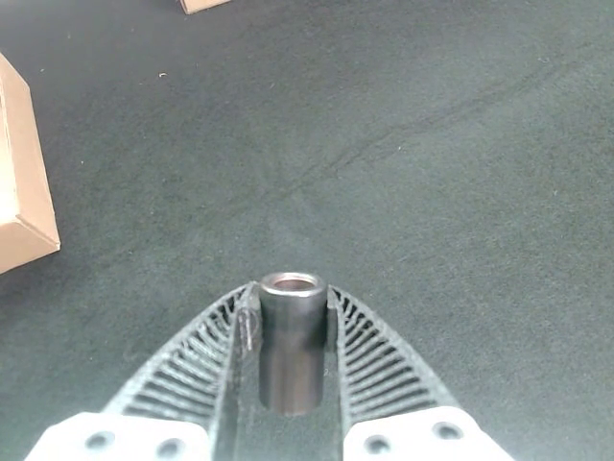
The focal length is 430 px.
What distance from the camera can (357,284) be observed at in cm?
24.5

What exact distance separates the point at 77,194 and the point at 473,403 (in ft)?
0.887

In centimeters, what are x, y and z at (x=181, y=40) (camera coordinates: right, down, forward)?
(-9.8, -15.0, 35.9)

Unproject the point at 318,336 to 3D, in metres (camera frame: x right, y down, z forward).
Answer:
(0.005, 0.032, 0.123)

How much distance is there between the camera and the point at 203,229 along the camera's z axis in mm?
273

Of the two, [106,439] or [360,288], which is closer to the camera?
[106,439]

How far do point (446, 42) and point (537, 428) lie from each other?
260 millimetres

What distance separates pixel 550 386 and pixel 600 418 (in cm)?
2.4

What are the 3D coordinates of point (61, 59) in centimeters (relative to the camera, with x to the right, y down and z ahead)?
(-20.0, -13.7, 36.4)

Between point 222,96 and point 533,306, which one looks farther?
point 222,96

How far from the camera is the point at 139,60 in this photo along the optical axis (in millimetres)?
353

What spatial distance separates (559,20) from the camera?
1.061 ft

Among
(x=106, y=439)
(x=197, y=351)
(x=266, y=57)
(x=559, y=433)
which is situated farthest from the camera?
(x=266, y=57)

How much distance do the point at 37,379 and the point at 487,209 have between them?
271 millimetres

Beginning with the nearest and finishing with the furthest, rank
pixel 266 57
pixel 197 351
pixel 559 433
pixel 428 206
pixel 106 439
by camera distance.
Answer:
pixel 106 439, pixel 197 351, pixel 559 433, pixel 428 206, pixel 266 57

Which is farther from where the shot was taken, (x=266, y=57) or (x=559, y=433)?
(x=266, y=57)

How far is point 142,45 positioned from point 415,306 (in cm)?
29.9

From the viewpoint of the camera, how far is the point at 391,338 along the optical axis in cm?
10.1

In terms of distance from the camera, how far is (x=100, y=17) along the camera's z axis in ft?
1.265

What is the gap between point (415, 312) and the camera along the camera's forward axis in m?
0.235

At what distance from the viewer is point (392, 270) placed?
0.810 feet

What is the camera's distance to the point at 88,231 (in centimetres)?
28.0

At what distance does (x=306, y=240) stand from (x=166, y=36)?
0.744 ft
